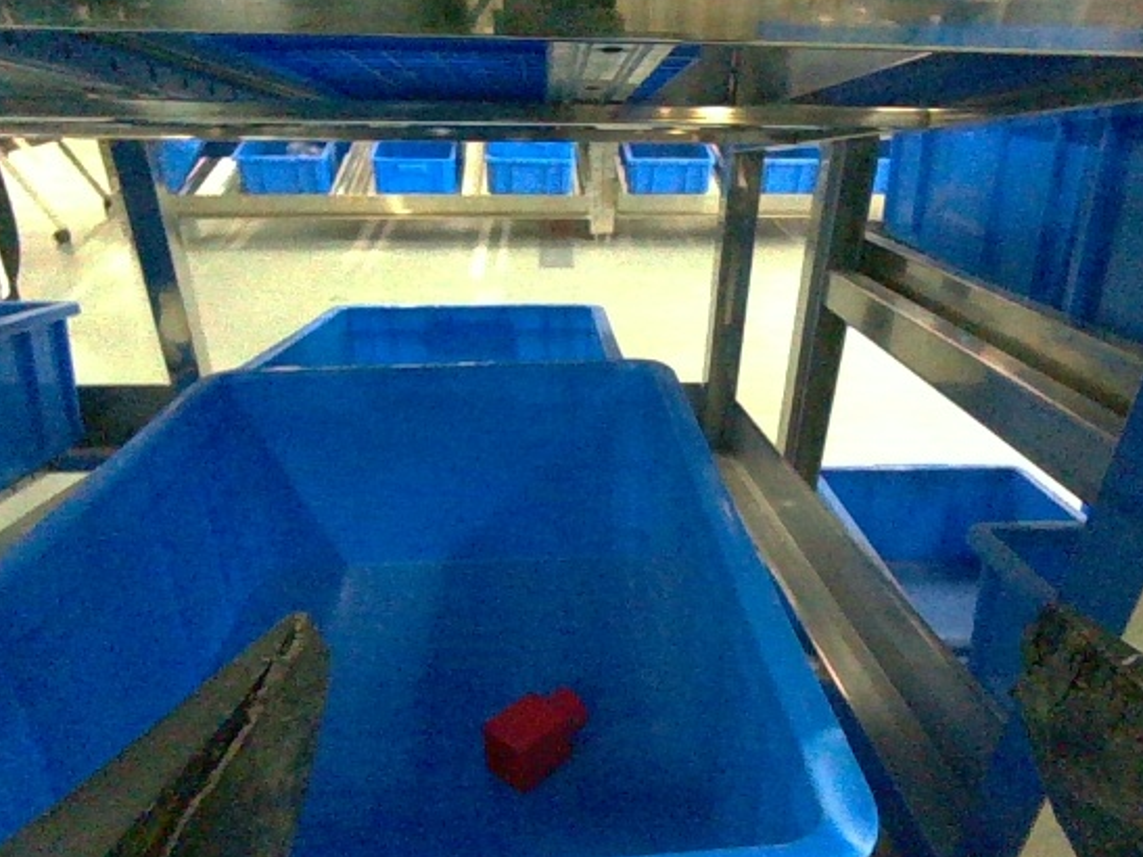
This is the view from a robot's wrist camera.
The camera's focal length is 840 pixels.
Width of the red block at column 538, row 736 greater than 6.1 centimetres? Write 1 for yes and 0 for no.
0

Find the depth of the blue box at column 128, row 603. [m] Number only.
0.447

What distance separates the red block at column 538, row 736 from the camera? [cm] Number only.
45.7

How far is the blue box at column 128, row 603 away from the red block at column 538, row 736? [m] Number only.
0.230

